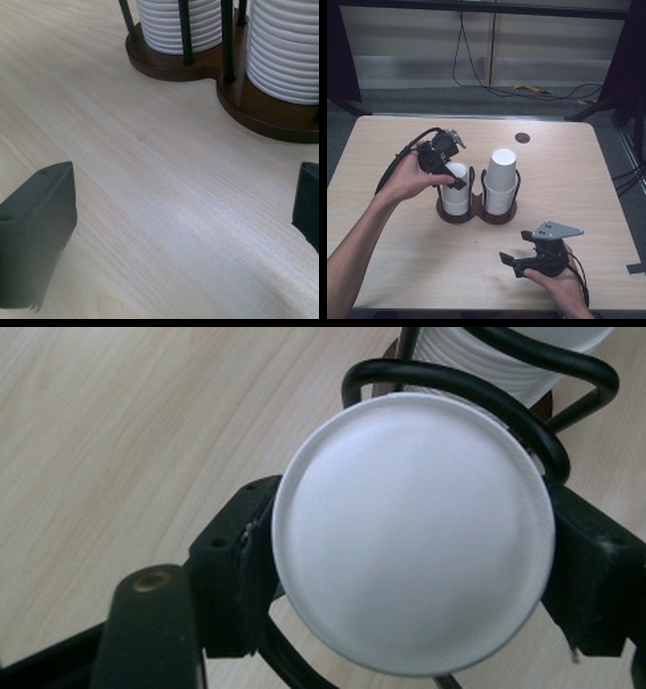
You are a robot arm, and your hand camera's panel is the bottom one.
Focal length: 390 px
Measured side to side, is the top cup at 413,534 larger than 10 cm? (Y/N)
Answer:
N.
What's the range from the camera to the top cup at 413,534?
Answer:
7.5 cm.
